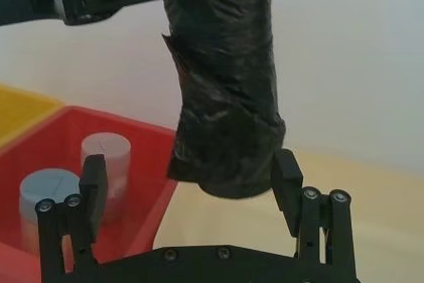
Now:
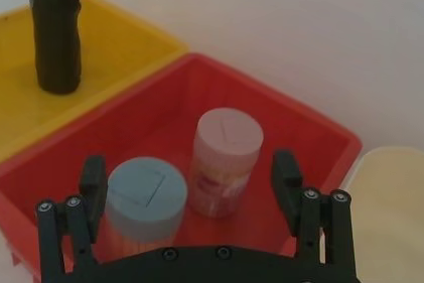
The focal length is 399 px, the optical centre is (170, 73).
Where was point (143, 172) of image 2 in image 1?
[46, 177]
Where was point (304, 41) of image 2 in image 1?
[151, 84]
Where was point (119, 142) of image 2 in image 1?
[18, 182]
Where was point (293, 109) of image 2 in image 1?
[151, 128]
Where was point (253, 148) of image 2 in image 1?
[124, 151]
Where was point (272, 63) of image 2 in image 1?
[132, 107]
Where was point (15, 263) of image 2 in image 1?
out of view
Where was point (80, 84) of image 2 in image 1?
out of view
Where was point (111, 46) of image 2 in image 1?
out of view
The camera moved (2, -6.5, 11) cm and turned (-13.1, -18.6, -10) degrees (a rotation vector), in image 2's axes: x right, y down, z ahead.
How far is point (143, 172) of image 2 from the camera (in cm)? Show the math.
In image 1: (46, 177)
Lens distortion: small
Without the rotation = (46, 177) rotated by (13.1, 18.6, 10) degrees = (174, 70)
Disparity in y = 70 - 172 = -102 px
Pixels from centre = 70 - 73 = -3 px
Depth = (focal length × move down - pixels from centre × move ahead) / disparity = (399 × (-6.5) - (-3) × 11) / (-102) = (-2593.5 - (-33)) / (-102) = -2560.5 / (-102) = 25.1 cm
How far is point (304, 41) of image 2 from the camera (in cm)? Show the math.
In image 1: (151, 84)
Lens distortion: small
Without the rotation = (151, 84) rotated by (13.1, 18.6, 10) degrees = (291, -2)
Disparity in y = -2 - 41 = -43 px
Pixels from centre = -2 - 73 = -75 px
Depth = (focal length × move down - pixels from centre × move ahead) / disparity = (399 × (-6.5) - (-75) × 11) / (-43) = (-2593.5 - (-825)) / (-43) = -1768.5 / (-43) = 41.1 cm
